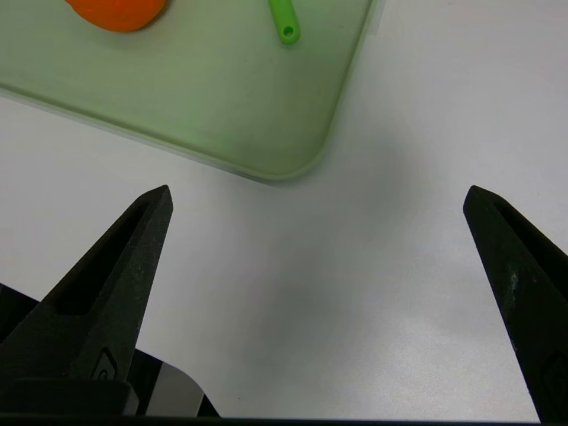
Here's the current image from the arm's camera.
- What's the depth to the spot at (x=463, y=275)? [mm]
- Close to 228 millimeters.
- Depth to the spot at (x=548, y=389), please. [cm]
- Estimated at 7.7 centimeters.
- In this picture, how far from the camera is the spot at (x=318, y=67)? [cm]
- Depth: 24.9 centimeters.
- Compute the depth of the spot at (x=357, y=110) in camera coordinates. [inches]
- The depth is 9.7 inches.
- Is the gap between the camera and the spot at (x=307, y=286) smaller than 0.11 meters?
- no
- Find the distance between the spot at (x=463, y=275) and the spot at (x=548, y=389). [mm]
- 160 millimeters
